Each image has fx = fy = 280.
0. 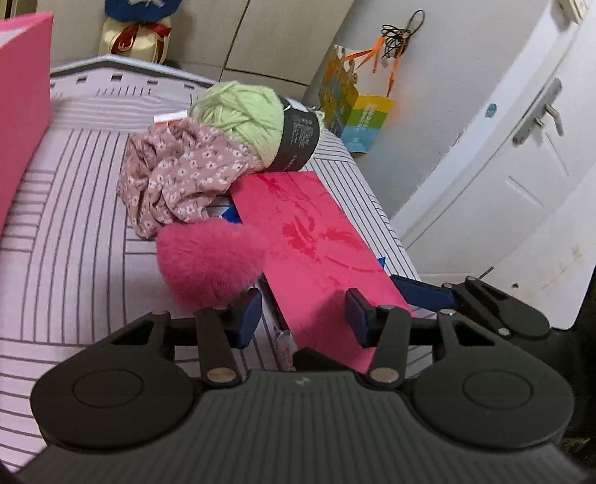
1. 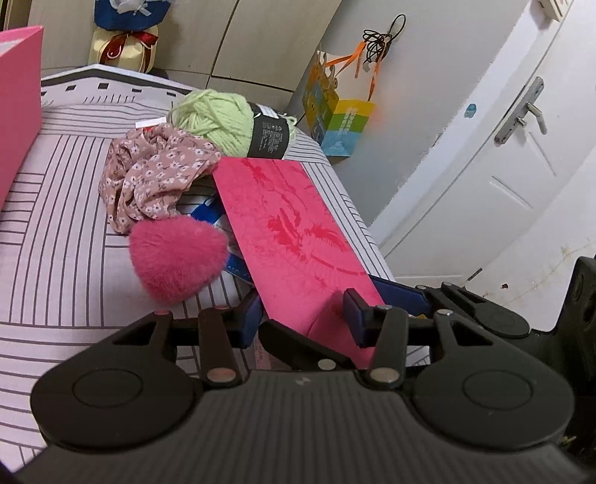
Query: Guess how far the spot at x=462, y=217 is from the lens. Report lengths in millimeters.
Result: 786
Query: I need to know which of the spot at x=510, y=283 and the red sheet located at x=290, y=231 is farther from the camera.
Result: spot at x=510, y=283
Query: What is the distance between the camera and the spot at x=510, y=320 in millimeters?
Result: 135
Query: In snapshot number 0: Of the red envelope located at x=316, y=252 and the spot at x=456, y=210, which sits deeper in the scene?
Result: spot at x=456, y=210
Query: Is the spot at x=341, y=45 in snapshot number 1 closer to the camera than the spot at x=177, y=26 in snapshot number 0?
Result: nope
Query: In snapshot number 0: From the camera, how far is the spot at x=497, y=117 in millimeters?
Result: 462
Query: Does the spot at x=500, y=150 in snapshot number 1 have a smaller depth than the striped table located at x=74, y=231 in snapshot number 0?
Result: nope
